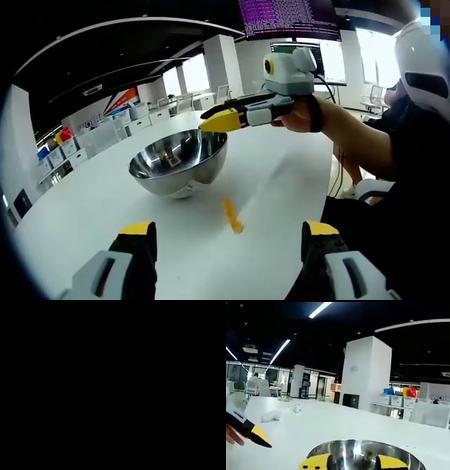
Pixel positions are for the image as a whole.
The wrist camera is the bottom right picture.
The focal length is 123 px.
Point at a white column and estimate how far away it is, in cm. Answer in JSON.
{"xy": [365, 373], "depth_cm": 306.5}
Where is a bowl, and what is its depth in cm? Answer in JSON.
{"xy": [415, 467], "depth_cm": 17.6}
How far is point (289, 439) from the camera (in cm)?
39.2
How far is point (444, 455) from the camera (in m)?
0.351
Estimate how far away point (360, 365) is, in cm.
321.2
